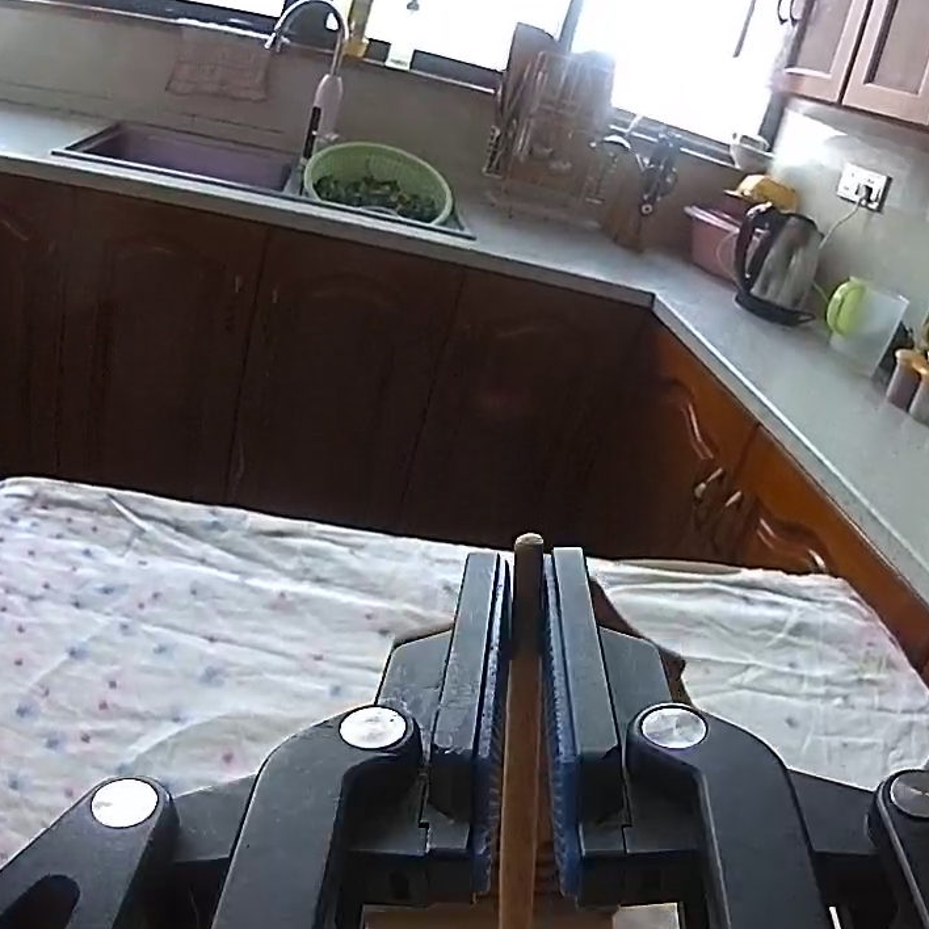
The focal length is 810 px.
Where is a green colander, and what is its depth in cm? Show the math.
Location: (378, 179)
Edges: (306, 164), (451, 195)
Size in pixels = √((451 - 306)² + (195 - 164)²) = 148 px
Physical size ≈ 30.7 cm
Depth = focal length × physical size / size in pixels = 810 × 30.7 / 148 = 168.0 cm
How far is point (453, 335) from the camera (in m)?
1.469
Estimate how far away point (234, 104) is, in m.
1.722
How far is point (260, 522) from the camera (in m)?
0.596
